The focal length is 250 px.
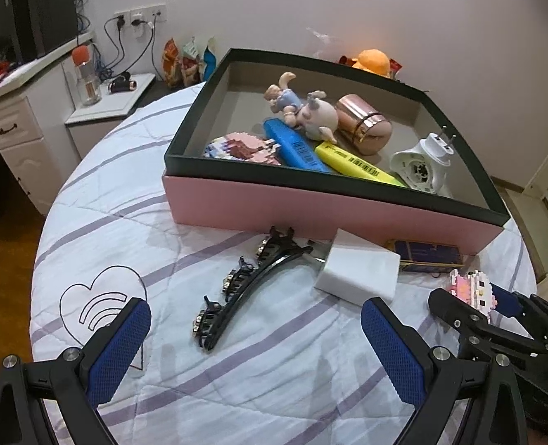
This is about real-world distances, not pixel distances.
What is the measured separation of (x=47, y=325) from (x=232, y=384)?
12.7 cm

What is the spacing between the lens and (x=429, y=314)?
0.512 ft

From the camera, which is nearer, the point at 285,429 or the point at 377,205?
the point at 285,429

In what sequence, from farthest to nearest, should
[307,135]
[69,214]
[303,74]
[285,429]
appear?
1. [303,74]
2. [307,135]
3. [69,214]
4. [285,429]

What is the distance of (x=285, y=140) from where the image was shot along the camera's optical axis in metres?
0.215

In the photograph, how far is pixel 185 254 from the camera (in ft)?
0.517

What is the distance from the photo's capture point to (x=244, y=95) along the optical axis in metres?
0.291

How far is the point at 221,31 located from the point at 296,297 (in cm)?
113.6

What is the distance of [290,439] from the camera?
0.099 metres

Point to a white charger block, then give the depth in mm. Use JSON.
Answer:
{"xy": [359, 273], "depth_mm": 149}

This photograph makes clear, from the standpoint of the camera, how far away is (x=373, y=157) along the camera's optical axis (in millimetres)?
253

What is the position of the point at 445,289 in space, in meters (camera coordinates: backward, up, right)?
(-0.168, -0.053, 0.141)

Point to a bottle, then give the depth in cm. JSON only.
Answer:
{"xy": [86, 78], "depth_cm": 66.6}

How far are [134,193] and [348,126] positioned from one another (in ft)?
0.691

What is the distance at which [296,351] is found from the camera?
13.2 cm

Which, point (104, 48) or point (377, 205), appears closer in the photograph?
point (377, 205)

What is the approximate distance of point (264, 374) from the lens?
0.397ft

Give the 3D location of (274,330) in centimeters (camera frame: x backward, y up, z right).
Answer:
(-13.7, -6.2, 0.1)

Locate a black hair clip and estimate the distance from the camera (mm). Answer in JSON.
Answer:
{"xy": [243, 289], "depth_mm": 141}

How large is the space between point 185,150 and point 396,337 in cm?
16.2
